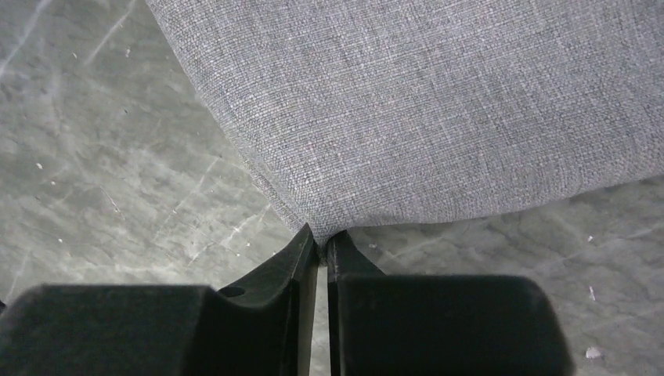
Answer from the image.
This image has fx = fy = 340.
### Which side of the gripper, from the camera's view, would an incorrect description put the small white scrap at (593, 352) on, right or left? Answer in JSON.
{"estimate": "left"}

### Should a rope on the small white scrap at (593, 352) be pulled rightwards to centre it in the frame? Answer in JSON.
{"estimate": "no"}

